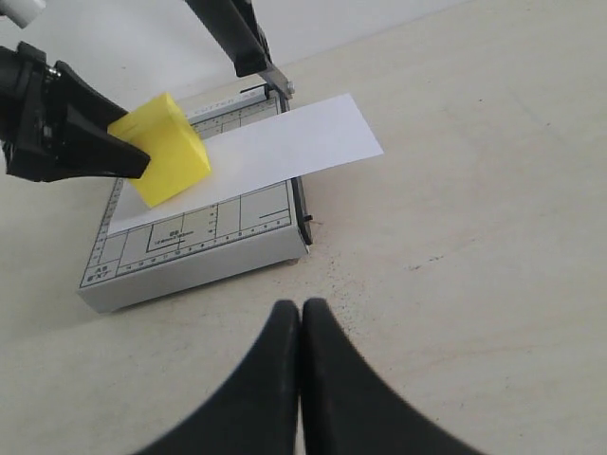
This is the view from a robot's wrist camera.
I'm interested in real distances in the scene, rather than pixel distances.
[INFO] pixel (454, 360)–pixel (471, 375) distance: 1.2 cm.
[INFO] pixel (394, 79) depth value: 52.1 cm.
[INFO] Euclidean pixel (174, 436)–pixel (561, 103): 43.1 cm.
[INFO] camera-nearest of pixel (61, 300) and pixel (174, 436): Pixel (174, 436).
[INFO] nearer to lens (pixel (66, 183) / pixel (561, 103)): Pixel (561, 103).
[INFO] distance from pixel (394, 79) to pixel (61, 300): 40.2 cm.
[INFO] pixel (471, 375) depth value: 26.0 cm.
[INFO] estimated depth of pixel (454, 360): 27.0 cm.
